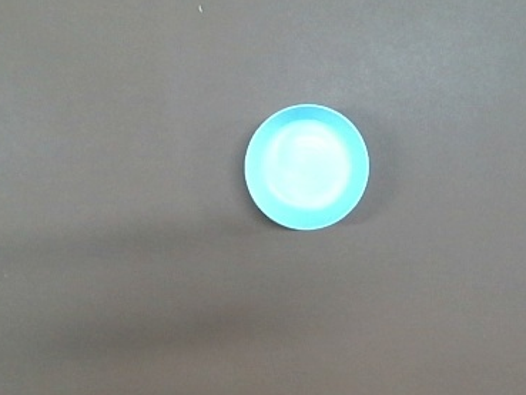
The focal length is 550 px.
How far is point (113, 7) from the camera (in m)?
0.542
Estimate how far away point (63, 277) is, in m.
0.612
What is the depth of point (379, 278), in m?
0.594
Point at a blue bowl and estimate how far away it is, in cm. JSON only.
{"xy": [308, 163], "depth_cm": 55.8}
